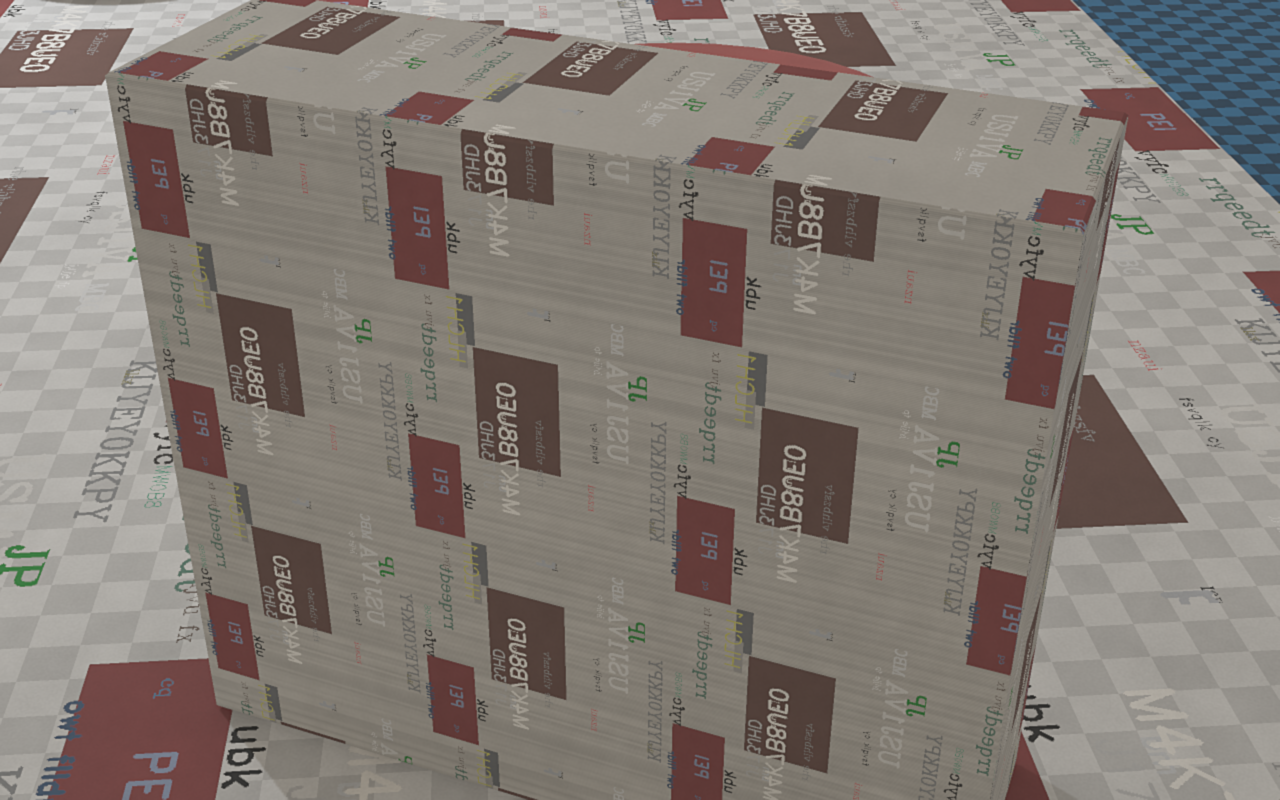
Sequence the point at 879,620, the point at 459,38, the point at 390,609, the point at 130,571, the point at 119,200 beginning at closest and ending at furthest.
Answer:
the point at 879,620
the point at 459,38
the point at 390,609
the point at 130,571
the point at 119,200

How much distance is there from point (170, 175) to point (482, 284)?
0.076m

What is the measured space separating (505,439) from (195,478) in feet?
0.302

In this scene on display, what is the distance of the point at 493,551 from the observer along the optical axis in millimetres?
368

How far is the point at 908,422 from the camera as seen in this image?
0.309 m

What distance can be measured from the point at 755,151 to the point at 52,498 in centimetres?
31.2

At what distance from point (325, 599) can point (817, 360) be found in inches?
6.06

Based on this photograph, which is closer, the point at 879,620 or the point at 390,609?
the point at 879,620

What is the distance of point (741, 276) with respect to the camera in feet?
1.007

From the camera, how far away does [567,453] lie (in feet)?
1.131

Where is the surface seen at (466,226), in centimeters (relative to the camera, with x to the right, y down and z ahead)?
(-3.5, -3.5, 32.5)

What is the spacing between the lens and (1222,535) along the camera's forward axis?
1.657 ft

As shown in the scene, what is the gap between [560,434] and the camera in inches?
13.50

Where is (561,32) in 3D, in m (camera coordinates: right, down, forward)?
(-0.045, -0.210, 0.915)

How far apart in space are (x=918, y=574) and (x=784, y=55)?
1.820 ft

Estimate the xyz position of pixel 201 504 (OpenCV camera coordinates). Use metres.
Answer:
(-0.109, 0.026, 0.397)

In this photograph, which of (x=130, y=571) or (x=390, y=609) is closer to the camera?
(x=390, y=609)

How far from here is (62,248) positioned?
0.675m

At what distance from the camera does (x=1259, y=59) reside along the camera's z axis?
10.429 feet

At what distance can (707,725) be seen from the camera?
0.369 m

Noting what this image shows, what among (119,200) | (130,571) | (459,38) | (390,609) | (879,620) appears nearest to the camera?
(879,620)

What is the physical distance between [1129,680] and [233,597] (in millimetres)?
246
